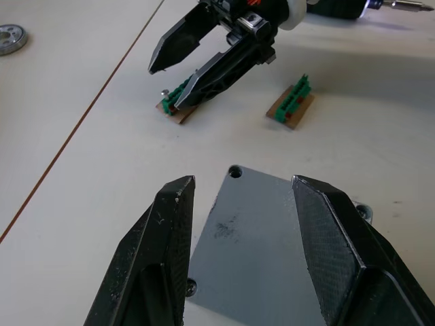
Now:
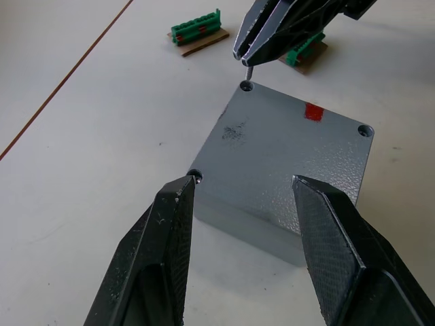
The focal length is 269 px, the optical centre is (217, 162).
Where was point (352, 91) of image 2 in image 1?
[343, 143]
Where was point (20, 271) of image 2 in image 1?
out of view
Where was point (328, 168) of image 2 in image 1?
hidden
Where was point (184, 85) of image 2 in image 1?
[177, 155]
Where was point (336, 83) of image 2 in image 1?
[327, 137]
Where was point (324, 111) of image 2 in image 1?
hidden
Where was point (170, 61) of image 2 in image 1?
[161, 131]
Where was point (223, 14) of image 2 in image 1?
hidden
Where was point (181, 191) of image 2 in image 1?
on the gripper
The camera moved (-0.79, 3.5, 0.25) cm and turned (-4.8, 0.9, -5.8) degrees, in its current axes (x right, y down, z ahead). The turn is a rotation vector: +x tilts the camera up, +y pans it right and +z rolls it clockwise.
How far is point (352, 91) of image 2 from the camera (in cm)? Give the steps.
In image 1: (343, 143)
Lens distortion: small
Without the rotation = (343, 143) rotated by (4.8, -0.9, 5.8) degrees = (341, 133)
Disparity in y = 133 - 91 = 42 px
Pixels from centre = 133 - 162 = -29 px
Depth = (focal length * move down - pixels from centre * move ahead) / disparity = (269 * 3.5 - (-29) * 0.25) / 42 = (941.5 - (-7.25)) / 42 = 948.75 / 42 = 22.6 cm
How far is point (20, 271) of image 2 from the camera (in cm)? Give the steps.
In image 1: out of view, so can't triangulate
Depth by eye ≈ 15.4 cm
